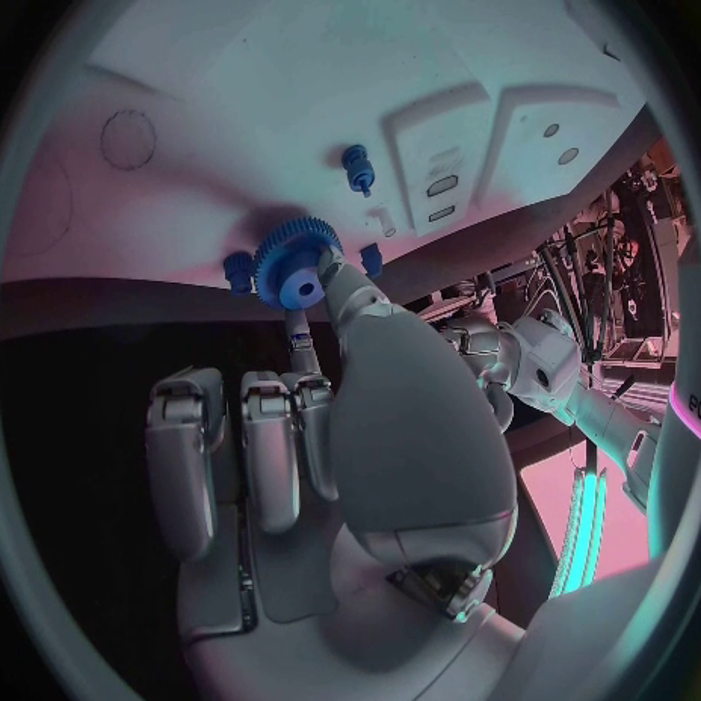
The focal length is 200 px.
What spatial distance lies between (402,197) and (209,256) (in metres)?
0.138

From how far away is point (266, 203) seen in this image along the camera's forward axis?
96 mm

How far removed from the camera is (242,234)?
110mm

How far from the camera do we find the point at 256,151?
0.065 metres

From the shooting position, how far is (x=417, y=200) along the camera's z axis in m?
0.123

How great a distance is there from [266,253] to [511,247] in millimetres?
438

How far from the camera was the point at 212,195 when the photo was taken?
0.074m

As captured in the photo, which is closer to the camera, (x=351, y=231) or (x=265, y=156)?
(x=265, y=156)

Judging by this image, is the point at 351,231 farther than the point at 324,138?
Yes

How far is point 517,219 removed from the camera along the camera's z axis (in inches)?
7.92

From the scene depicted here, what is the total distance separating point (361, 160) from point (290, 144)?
3.4cm

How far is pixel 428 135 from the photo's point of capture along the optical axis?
0.073 metres

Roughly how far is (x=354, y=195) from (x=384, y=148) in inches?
1.35

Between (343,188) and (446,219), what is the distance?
0.343 ft

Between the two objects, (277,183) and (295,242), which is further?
(295,242)

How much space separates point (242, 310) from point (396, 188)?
0.710ft

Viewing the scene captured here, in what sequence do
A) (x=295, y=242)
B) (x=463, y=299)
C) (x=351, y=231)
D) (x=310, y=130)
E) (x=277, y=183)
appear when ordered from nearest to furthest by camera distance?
(x=310, y=130) < (x=277, y=183) < (x=295, y=242) < (x=351, y=231) < (x=463, y=299)

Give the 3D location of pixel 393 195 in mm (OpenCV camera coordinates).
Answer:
(30, -87, 125)

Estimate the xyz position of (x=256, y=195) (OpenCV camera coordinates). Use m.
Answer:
(-0.049, -0.065, 0.088)

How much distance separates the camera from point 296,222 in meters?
0.109

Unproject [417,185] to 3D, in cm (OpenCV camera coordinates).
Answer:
(4.2, -8.3, 10.8)

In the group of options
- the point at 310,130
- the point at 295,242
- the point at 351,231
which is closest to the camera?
the point at 310,130

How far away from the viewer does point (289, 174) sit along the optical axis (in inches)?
3.33
